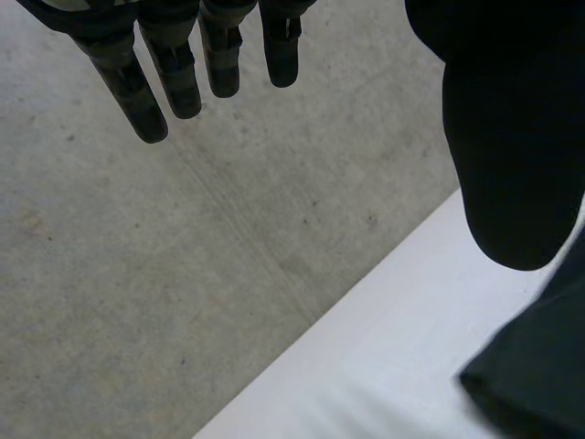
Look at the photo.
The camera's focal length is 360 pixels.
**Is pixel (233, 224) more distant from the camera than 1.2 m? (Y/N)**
N

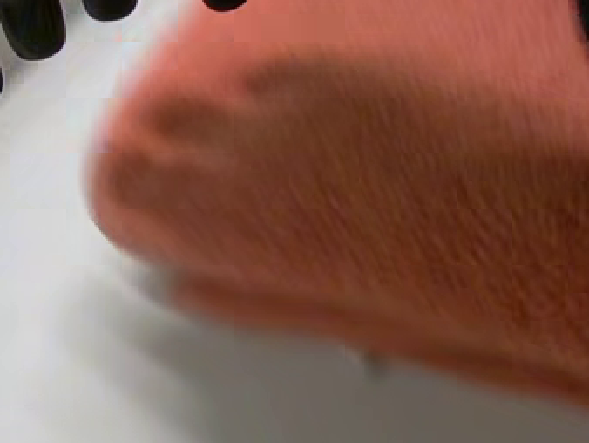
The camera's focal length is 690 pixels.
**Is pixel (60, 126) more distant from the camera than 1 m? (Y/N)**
N

